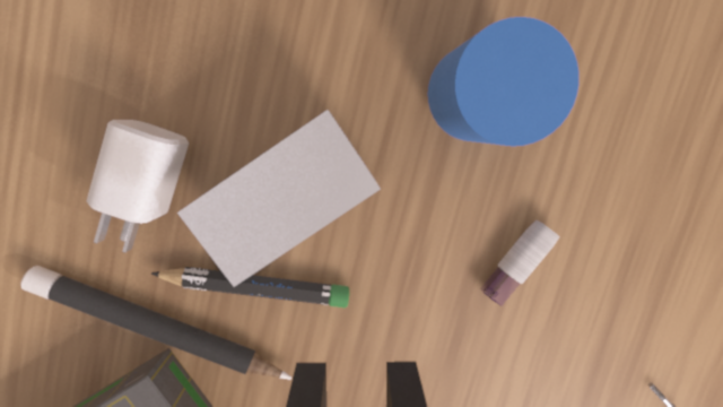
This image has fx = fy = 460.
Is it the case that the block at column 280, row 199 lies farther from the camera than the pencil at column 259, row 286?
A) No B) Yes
A
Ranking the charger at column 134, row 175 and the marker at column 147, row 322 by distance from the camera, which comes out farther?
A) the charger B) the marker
B
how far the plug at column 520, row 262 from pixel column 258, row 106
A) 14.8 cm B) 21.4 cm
A
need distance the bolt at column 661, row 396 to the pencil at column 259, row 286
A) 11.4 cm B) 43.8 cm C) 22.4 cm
C
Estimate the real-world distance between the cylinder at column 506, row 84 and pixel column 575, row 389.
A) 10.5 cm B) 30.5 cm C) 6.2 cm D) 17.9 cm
D
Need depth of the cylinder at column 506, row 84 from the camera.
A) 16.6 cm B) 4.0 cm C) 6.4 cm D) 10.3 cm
A
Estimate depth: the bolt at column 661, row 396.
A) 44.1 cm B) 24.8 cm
B
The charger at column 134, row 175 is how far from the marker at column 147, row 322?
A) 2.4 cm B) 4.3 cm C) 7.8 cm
C
